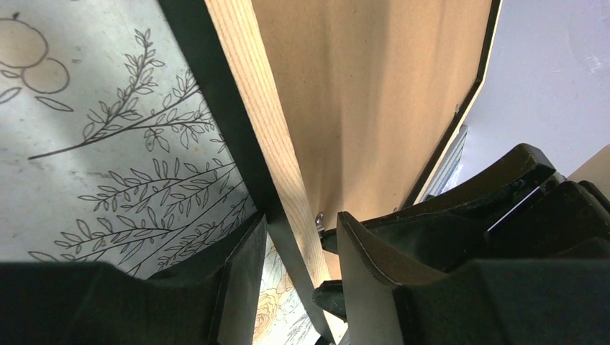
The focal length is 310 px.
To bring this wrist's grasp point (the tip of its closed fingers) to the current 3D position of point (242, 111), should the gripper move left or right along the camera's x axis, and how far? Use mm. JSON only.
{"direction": "left", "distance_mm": 20}

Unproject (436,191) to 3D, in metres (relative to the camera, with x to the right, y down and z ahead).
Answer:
(0.226, 0.027, 0.535)

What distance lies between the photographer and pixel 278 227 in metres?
0.154

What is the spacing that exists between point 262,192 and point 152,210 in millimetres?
46

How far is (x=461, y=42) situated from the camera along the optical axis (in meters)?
0.324

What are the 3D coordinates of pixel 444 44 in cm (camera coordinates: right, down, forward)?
(12.5, -12.0, 27.8)

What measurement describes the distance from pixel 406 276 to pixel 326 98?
0.106m

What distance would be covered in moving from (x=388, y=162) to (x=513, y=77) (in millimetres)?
423

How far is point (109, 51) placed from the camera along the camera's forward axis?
79 mm

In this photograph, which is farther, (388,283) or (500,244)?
(500,244)

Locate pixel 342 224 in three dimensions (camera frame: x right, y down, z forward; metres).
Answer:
(0.014, 0.019, 0.124)

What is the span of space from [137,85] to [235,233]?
56mm

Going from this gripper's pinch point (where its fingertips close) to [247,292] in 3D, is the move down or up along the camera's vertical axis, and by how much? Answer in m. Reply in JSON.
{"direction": "down", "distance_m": 0.018}

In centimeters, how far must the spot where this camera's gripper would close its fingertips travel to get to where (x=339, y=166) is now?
5.0

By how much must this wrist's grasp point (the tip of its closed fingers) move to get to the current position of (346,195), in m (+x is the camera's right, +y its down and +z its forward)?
(0.029, -0.006, 0.058)

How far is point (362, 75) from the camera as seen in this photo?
178 mm

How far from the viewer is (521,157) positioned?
0.484 ft

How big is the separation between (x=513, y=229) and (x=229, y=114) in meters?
0.145

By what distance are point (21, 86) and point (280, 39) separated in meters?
0.081

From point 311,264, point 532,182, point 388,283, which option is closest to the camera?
point 388,283

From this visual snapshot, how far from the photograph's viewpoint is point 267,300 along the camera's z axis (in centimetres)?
18.2

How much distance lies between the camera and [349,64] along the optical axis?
163 millimetres

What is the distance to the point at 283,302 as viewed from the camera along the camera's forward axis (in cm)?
20.0

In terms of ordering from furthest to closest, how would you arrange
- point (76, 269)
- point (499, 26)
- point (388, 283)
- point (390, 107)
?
point (499, 26) > point (390, 107) > point (388, 283) > point (76, 269)

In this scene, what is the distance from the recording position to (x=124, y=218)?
9.6 cm

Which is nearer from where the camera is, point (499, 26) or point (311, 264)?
point (311, 264)

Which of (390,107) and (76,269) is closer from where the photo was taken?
(76,269)
